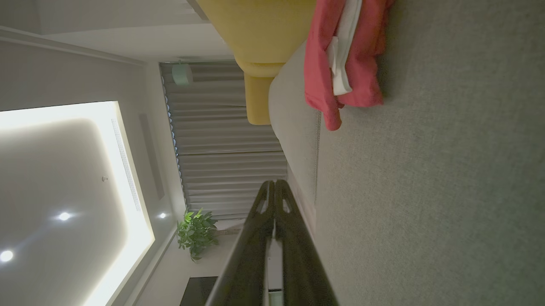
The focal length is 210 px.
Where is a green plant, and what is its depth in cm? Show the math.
Position in the image: (196, 230)
Opposite edges: (179, 247), (213, 219)
Size in pixels = √((213 − 179)² + (247 − 219)²) = 44 px
Real size ≈ 74.7 cm
Depth = focal length × real size / size in pixels = 210 × 74.7 / 44 = 356.5 cm
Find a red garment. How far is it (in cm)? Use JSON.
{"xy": [368, 46], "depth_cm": 16.3}
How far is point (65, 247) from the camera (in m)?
2.070
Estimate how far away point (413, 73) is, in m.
0.149
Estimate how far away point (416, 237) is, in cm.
15.3
